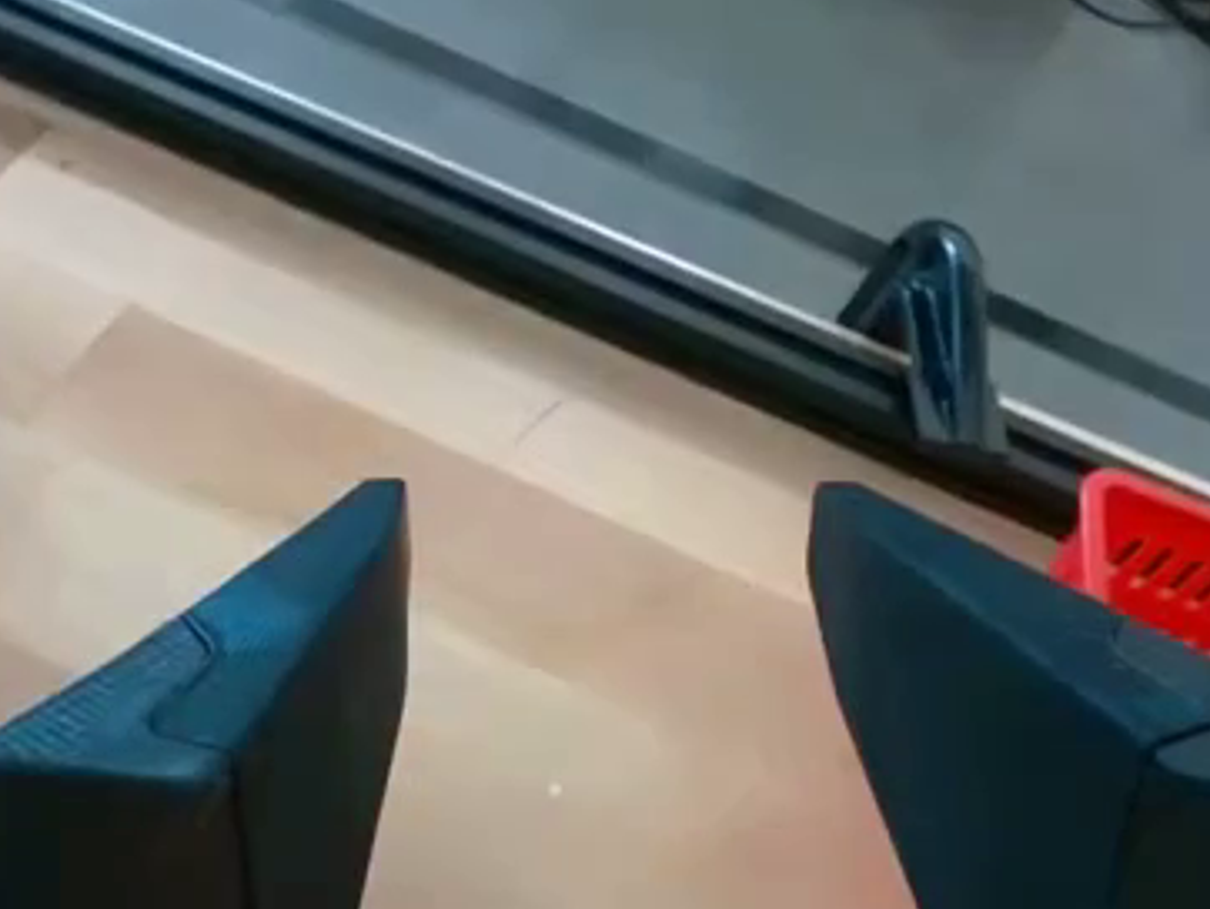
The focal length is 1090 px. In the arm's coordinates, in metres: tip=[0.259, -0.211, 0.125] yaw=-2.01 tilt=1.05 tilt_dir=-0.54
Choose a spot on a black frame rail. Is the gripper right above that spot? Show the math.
Black frame rail: at (479, 232)
Where the gripper would land: (476, 885)
Gap right in the picture ≈ -0.006 m
Gap up in the picture ≈ 0.164 m
Picture right, in the arm's axes = (cos(yaw), sin(yaw)) = (cos(-2.01), sin(-2.01)) = (-0.425, -0.905)
Picture up, in the arm's axes = (-sin(yaw), cos(yaw)) = (0.905, -0.425)
Move = gap right * picture right + gap up * picture up = -0.006 * (-0.425, -0.905) + 0.164 * (0.905, -0.425) = (0.151, -0.064) m
New position = tip + move = (0.259, -0.211) + (0.151, -0.064) = (0.410, -0.275) m
Distance to move = sqrt(0.151^2 + (-0.064)^2) = 0.164 m
Lined up (within 0.02 m)? 0.164 >= 0.02, so no
